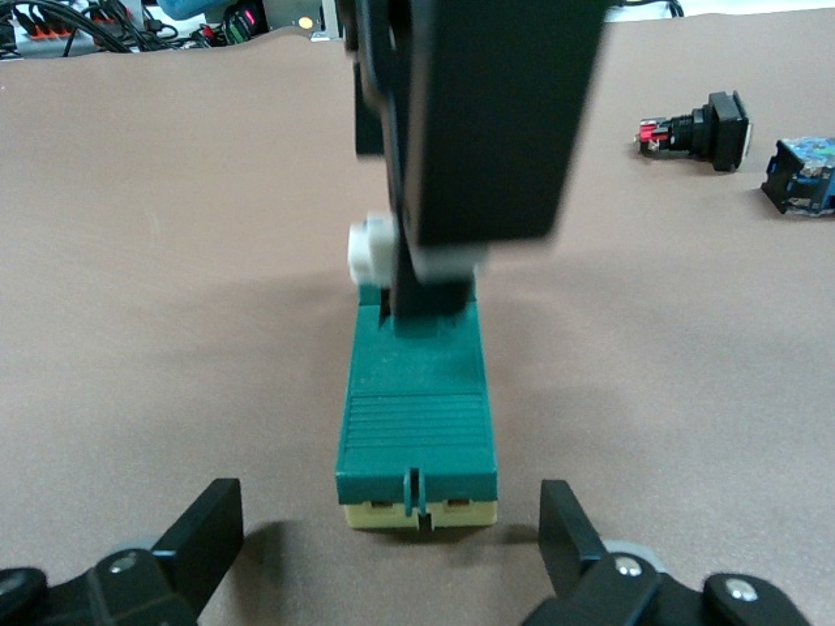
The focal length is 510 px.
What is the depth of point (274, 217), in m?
0.29
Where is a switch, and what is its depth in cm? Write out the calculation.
Location: (418, 424)
Edge pixels: (343, 408), (489, 408)
Apparent span = 489 - 343 = 146 px
Real span ~ 4.2 cm
Distance = focal length * real span / apparent span = 510 * 4.2 / 146 = 14.7 cm
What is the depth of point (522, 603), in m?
0.13
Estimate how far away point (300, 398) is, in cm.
19.0
